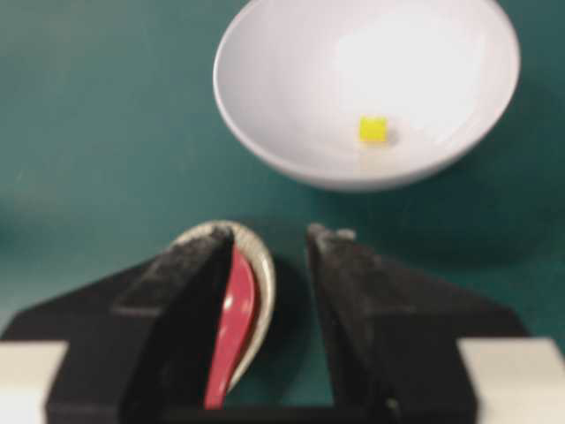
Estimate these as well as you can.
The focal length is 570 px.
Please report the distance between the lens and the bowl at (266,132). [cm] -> 32 cm.
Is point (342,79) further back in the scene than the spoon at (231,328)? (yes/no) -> Yes.
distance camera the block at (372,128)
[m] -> 0.33 m.
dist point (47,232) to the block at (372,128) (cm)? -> 21 cm.
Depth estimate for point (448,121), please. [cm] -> 32 cm.
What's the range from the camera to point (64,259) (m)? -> 0.35 m.
